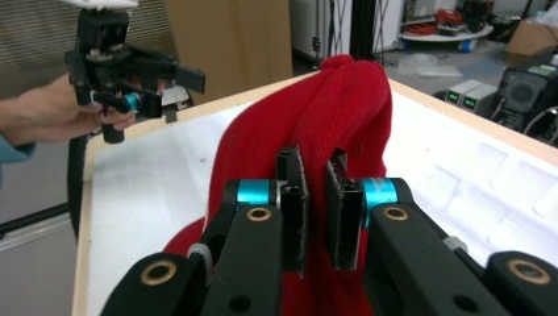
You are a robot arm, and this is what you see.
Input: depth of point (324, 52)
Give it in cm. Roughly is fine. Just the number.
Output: 211
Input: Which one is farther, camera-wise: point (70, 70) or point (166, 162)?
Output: point (166, 162)
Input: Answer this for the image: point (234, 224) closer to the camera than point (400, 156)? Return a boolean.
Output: True
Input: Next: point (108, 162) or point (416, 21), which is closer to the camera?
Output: point (108, 162)
